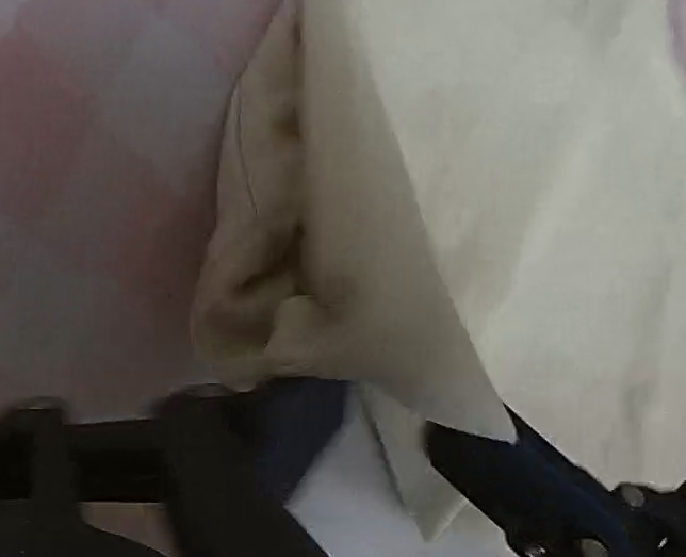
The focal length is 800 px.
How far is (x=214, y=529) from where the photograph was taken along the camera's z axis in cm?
7.7

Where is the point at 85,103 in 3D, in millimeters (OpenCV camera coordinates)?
(-42, -26, 120)

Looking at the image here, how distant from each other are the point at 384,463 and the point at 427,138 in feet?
0.281

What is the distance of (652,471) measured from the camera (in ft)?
1.368

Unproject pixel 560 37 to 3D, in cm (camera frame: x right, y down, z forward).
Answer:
(8.0, -8.9, 27.9)

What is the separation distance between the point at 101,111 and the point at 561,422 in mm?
230

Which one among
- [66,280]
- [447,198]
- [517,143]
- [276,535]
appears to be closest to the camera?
[276,535]

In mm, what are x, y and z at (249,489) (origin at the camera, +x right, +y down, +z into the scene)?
(-11, 23, 84)

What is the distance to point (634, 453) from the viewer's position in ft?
1.259

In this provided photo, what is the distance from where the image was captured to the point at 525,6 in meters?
0.253

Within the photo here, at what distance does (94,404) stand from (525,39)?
192 mm

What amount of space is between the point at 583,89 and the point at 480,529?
0.176m

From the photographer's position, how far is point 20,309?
114mm

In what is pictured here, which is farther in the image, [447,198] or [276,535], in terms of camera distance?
[447,198]

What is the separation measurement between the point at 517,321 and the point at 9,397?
7.19 inches

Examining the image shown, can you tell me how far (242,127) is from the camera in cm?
15.2

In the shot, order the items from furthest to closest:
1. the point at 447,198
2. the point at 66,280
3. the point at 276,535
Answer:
1. the point at 447,198
2. the point at 66,280
3. the point at 276,535

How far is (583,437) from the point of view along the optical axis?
31.8 cm

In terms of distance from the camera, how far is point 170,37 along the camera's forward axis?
133 mm

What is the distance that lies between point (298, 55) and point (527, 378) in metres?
0.154

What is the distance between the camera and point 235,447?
93 mm
